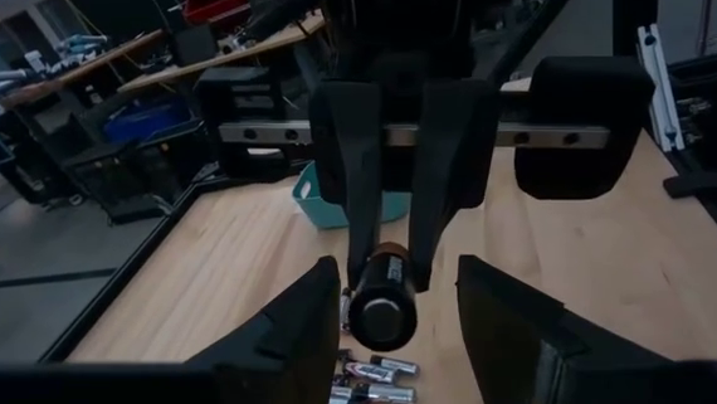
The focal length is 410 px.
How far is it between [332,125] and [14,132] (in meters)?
4.290

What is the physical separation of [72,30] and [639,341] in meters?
5.262

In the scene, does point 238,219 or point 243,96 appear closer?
point 243,96

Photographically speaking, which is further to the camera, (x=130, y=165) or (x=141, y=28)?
(x=141, y=28)

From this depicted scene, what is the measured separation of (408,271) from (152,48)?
408.3cm

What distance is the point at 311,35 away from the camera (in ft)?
8.355

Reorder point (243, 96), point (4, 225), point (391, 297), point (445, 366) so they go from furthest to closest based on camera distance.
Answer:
point (4, 225), point (445, 366), point (243, 96), point (391, 297)

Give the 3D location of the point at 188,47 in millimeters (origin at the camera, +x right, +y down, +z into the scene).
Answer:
(-1171, -1063, 2779)

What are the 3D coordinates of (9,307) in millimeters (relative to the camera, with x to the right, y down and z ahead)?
(-2164, 655, 2464)

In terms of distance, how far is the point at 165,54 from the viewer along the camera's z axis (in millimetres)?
3191

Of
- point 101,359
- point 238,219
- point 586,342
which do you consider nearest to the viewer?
point 586,342

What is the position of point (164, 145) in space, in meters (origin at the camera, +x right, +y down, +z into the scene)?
(-1.186, -0.345, 2.464)

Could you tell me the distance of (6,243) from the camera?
3.385 m

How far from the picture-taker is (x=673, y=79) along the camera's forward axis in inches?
21.00

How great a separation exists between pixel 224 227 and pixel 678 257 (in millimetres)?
575

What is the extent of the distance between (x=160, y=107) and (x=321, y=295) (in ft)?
11.121

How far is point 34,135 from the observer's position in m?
3.264

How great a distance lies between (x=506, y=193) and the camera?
19.20 inches

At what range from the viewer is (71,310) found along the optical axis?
87.24 inches

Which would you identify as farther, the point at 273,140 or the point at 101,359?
the point at 101,359

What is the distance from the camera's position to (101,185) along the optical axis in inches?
111.29

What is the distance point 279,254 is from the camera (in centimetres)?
53.9

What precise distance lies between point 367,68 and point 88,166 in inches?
125.63
